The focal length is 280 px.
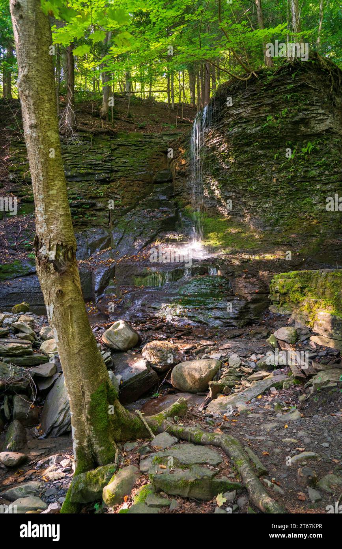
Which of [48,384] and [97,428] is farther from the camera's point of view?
[48,384]

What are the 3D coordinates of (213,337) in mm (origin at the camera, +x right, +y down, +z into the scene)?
(1017, 1507, 6727)

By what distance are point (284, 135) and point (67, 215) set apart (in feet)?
33.5

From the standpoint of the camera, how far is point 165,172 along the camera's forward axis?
14797 mm

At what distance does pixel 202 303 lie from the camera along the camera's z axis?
302 inches

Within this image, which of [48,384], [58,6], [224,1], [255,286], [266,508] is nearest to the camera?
[266,508]

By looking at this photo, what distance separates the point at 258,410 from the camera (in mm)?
3697

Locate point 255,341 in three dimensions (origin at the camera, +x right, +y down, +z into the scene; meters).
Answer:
(1.86, 1.46, 6.14)

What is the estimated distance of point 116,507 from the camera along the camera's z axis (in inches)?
92.3

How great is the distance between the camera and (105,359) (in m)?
5.70

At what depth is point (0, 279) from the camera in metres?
9.37

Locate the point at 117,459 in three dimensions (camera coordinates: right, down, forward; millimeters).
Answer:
(-550, 1898, 2861)

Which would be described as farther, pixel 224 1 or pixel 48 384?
pixel 224 1

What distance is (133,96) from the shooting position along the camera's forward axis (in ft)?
68.7

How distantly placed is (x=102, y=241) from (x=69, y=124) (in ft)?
21.5

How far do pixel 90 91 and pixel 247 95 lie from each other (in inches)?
526

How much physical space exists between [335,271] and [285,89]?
8646 millimetres

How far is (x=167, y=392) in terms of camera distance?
5277 mm

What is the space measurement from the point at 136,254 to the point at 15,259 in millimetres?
4414

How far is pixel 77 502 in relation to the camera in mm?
2623

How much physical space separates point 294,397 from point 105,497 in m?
2.69

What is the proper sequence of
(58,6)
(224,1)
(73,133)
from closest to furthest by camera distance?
(58,6) < (224,1) < (73,133)
